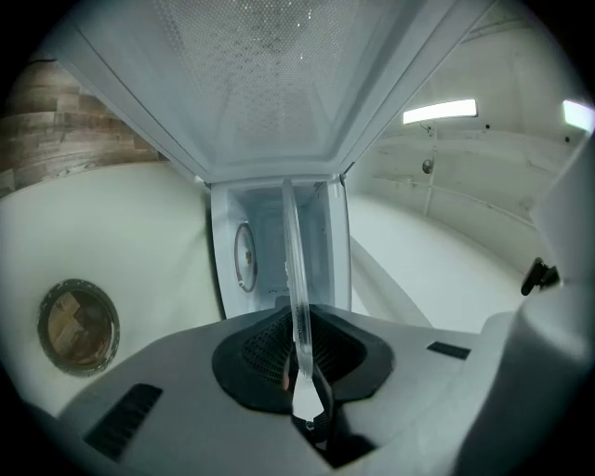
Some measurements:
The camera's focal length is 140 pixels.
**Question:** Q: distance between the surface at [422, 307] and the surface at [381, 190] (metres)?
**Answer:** 2.821 m or so.

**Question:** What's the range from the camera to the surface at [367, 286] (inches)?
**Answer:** It's roughly 29.8 in from the lens.

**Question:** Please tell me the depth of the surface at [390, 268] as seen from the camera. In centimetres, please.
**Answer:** Looks like 71.4 cm.

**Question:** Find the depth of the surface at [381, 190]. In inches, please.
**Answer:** The surface at [381, 190] sits about 103.7 in away.

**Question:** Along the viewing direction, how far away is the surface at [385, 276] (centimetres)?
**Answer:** The depth is 72.4 cm.

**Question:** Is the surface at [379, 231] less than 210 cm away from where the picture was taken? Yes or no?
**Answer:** yes

